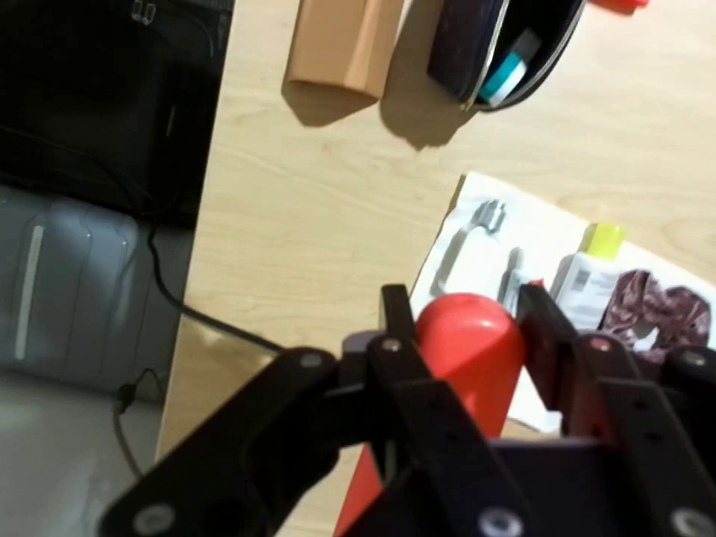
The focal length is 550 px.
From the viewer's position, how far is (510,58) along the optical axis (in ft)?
1.041

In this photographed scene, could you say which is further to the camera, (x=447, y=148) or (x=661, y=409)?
(x=447, y=148)

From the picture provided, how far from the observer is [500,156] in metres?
0.422

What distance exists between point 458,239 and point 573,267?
95mm

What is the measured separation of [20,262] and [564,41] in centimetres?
96.3

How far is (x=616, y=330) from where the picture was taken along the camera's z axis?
44.4 cm

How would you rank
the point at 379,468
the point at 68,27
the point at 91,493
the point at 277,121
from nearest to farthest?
the point at 379,468 → the point at 277,121 → the point at 68,27 → the point at 91,493

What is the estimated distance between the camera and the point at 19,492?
0.890 meters

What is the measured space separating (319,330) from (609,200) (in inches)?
10.11

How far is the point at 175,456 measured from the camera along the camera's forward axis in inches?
3.59

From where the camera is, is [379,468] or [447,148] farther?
[447,148]

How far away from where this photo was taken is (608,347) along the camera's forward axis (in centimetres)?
12.5

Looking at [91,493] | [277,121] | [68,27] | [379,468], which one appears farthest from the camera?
[91,493]

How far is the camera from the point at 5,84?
0.878 meters

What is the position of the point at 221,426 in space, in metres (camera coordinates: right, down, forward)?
(-0.024, 0.028, 0.098)

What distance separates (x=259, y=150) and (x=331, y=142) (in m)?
0.054

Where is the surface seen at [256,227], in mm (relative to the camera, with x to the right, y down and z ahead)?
(-78, -31, 423)

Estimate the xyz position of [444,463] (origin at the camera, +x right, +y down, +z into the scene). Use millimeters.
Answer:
(13, 29, 82)

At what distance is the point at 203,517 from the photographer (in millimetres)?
80

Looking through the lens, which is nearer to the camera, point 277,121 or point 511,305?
point 277,121

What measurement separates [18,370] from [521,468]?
1150 millimetres

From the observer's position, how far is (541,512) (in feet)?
0.266

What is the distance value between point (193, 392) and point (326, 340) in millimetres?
117
